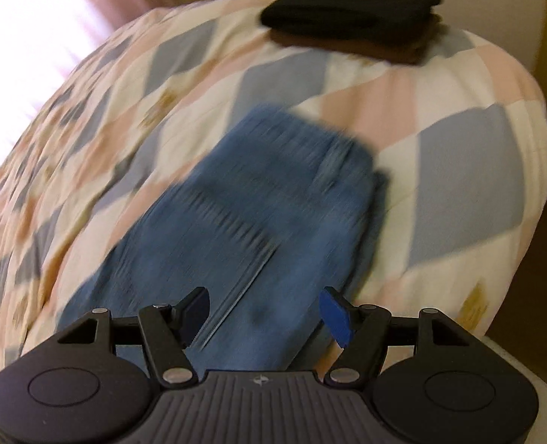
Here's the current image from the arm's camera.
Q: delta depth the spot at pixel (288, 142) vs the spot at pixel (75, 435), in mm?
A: Close to 206 mm.
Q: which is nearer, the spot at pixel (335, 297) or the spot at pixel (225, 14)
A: The spot at pixel (335, 297), it seems.
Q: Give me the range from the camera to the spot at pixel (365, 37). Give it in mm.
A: It's 297 mm away.
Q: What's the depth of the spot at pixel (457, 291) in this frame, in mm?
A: Maybe 172 mm.
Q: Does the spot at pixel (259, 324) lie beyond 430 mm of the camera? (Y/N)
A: N
